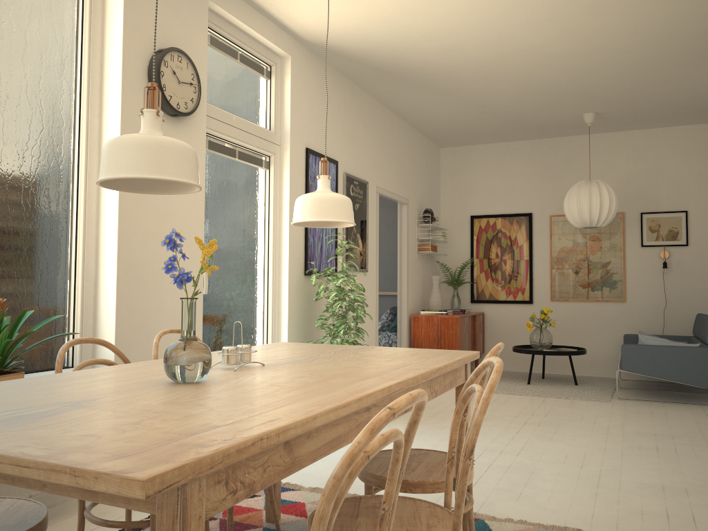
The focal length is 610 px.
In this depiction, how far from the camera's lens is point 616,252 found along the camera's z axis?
7225 millimetres

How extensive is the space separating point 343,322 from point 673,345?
3.09 metres

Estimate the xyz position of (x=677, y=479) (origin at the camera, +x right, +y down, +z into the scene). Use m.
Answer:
(1.72, 1.16, 3.26)

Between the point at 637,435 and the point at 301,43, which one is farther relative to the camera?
the point at 301,43

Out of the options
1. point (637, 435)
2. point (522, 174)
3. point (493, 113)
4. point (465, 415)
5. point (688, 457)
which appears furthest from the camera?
point (522, 174)

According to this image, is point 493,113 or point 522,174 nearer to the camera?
point 493,113

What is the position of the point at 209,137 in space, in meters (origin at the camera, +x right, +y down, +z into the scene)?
(-0.92, -0.79, 3.90)

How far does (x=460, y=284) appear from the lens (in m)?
7.75

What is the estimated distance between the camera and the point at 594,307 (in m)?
7.31

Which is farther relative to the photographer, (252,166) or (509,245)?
(509,245)

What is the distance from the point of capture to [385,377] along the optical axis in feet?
5.37

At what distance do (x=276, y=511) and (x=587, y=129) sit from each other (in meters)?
6.12

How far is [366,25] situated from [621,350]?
363cm

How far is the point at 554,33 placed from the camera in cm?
453

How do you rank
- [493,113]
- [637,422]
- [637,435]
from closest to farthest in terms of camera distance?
1. [637,435]
2. [637,422]
3. [493,113]

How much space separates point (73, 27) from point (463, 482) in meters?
2.85

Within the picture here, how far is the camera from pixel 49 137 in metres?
2.89

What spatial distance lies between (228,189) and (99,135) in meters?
1.07

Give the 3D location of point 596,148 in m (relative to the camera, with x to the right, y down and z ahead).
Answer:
(2.92, -1.35, 7.39)

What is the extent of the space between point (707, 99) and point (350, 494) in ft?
17.8

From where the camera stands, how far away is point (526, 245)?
765 cm

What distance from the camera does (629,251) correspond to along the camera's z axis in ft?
23.6

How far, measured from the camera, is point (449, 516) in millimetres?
1557
